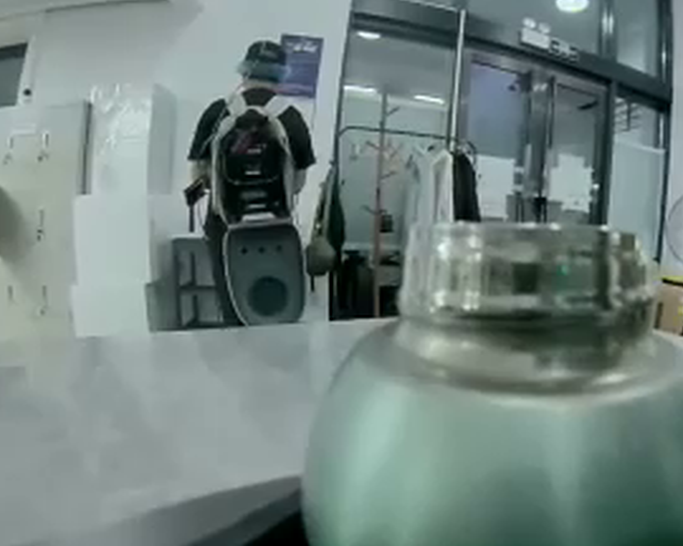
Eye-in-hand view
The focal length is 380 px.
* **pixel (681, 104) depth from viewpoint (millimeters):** 2861
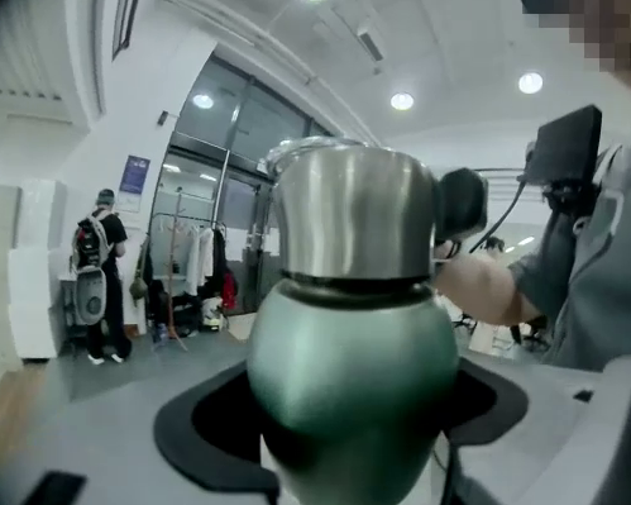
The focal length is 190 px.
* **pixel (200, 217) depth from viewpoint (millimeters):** 2752
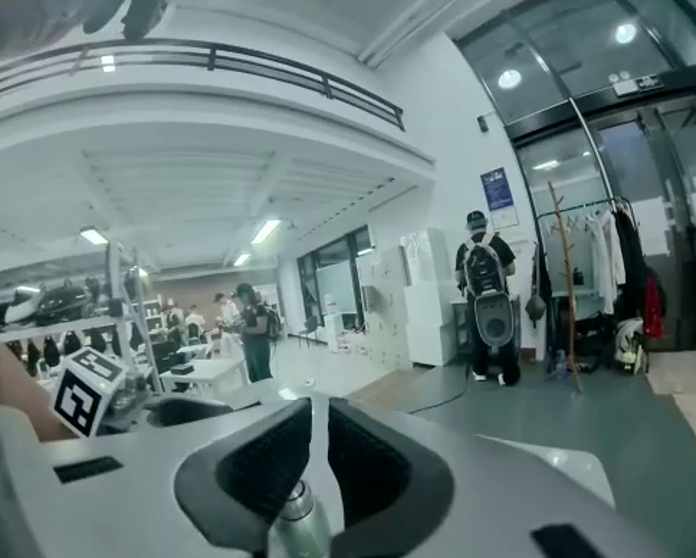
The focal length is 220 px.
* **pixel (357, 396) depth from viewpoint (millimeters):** 2320
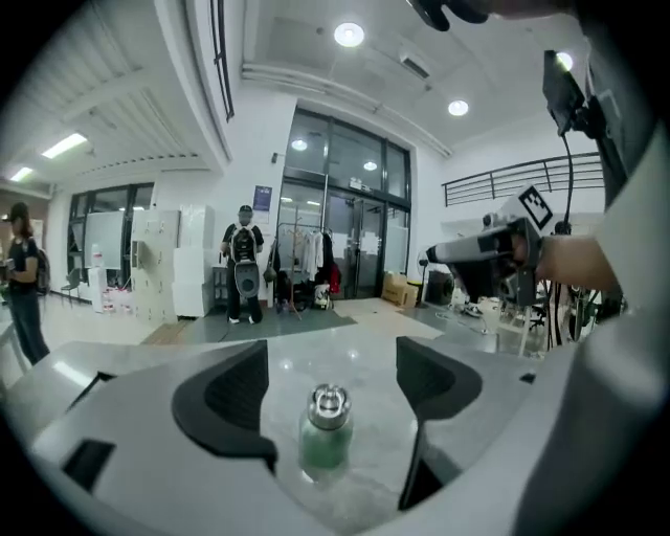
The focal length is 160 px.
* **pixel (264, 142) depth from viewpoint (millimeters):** 2408
